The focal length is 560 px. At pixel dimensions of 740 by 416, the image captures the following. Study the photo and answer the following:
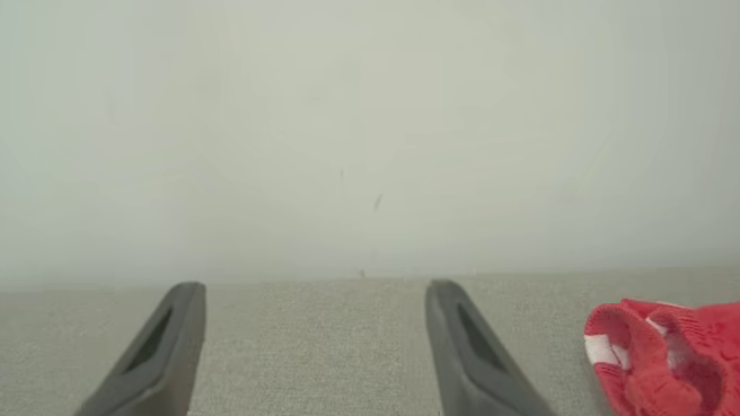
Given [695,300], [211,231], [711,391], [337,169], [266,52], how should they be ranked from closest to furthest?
[711,391] → [695,300] → [266,52] → [337,169] → [211,231]

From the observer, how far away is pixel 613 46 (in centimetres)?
45.2

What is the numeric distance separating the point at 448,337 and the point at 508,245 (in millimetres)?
468

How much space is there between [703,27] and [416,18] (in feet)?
0.705

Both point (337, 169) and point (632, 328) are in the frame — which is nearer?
point (632, 328)

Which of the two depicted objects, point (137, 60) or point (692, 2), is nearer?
point (692, 2)

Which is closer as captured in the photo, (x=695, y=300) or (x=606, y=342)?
(x=606, y=342)

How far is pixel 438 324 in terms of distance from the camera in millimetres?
100

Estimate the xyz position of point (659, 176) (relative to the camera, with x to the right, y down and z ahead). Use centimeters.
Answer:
(24.7, -2.6, 49.4)

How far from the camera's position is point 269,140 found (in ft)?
1.745

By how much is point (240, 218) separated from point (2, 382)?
0.903 ft

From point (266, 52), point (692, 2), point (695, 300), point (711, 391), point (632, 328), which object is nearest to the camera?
point (711, 391)

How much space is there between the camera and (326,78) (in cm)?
49.6

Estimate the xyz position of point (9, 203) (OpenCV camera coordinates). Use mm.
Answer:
(-422, -6, 617)

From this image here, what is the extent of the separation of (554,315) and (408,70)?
0.239 metres

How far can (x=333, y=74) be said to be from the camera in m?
0.494

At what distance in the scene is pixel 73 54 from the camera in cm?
51.9

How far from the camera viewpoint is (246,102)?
0.517m

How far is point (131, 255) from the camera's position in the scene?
625 mm

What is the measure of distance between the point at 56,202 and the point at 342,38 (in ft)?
1.253

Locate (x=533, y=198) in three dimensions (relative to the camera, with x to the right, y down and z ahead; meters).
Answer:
(0.148, -0.008, 0.521)

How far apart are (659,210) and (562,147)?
0.106 meters

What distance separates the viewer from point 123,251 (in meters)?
0.625
